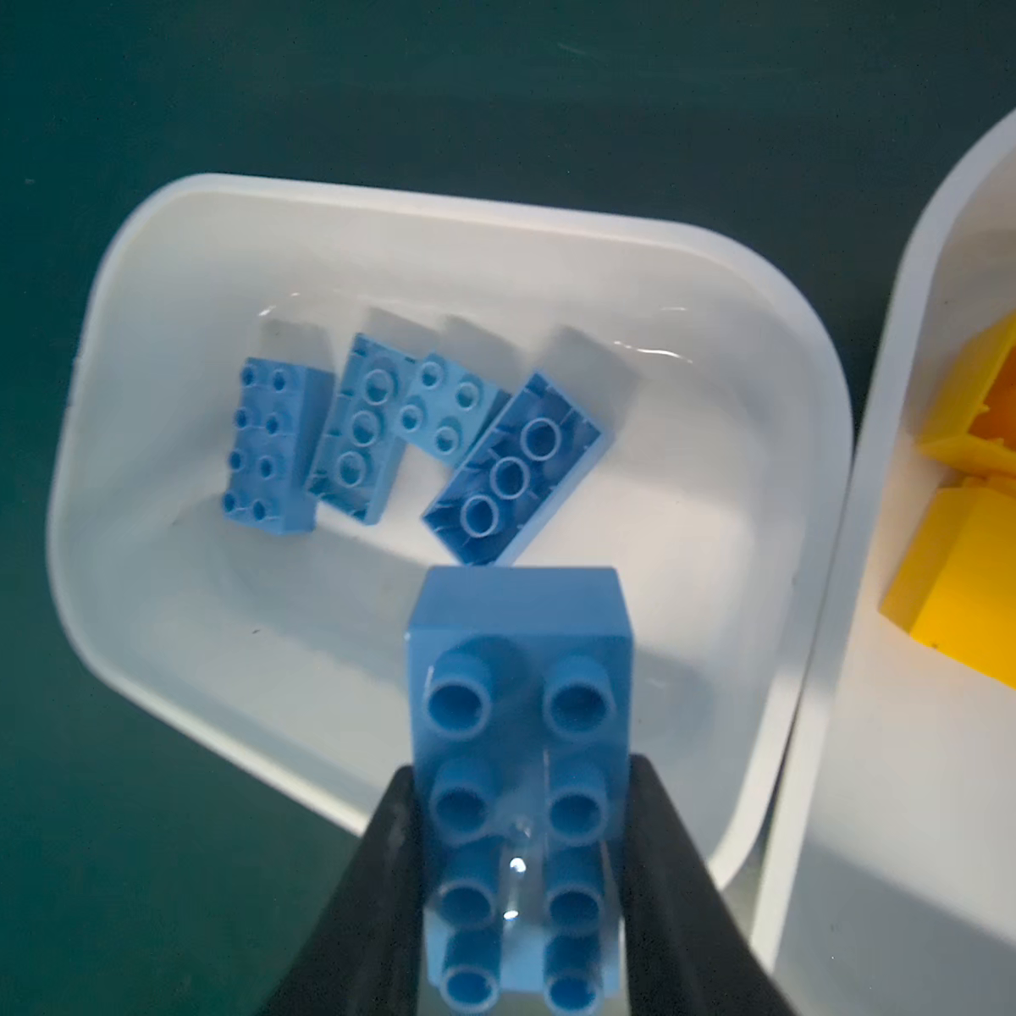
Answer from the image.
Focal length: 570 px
Which way should I push the blue lego at (x=539, y=450) to get it closer to the blue brick at (x=279, y=414): right or left, from the camera's view?

left

If the arm must stay on the far side of the blue brick at (x=279, y=414) from the blue lego at (x=539, y=450), which side of the blue brick at (x=279, y=414) should it be on, right or left?

left

